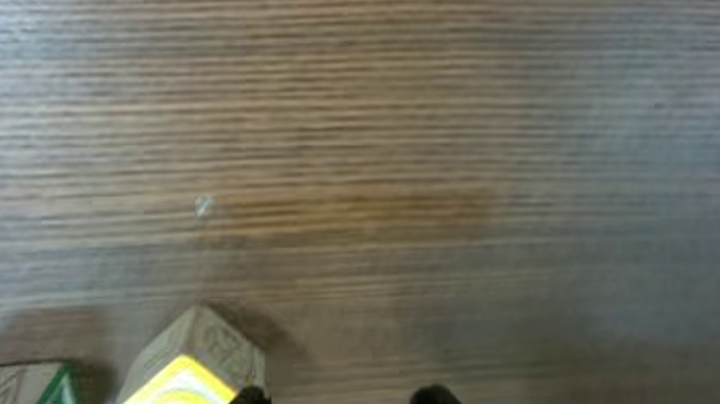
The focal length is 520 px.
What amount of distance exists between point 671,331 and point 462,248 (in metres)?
0.090

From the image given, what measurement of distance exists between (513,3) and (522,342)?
0.111m

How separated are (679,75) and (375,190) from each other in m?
0.099

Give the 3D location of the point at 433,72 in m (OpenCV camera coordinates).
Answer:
(0.021, -0.037, 0.151)

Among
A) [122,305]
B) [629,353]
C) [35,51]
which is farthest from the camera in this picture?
[629,353]

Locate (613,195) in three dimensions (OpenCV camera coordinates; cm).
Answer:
(8.2, -0.2, 16.9)

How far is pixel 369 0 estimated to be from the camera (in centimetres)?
14.4

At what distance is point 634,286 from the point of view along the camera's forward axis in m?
0.180

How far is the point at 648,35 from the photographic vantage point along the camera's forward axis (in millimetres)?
156

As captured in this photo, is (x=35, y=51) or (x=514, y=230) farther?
(x=514, y=230)

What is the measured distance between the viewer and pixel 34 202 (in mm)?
145

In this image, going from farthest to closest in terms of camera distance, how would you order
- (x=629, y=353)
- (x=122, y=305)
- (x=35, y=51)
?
(x=629, y=353)
(x=122, y=305)
(x=35, y=51)

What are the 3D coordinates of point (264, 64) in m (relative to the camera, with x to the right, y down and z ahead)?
(-0.026, -0.038, 0.144)

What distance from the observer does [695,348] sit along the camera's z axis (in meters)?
0.192

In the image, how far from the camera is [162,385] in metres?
0.134

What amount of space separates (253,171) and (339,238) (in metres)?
0.033

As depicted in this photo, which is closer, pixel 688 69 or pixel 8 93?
pixel 8 93

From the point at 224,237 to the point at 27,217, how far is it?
2.19 inches

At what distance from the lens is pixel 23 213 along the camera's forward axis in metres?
0.146

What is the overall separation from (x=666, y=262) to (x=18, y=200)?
0.680 feet

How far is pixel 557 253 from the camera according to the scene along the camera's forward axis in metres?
0.172

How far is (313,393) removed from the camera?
17.5cm

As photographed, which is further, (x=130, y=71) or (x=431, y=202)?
(x=431, y=202)
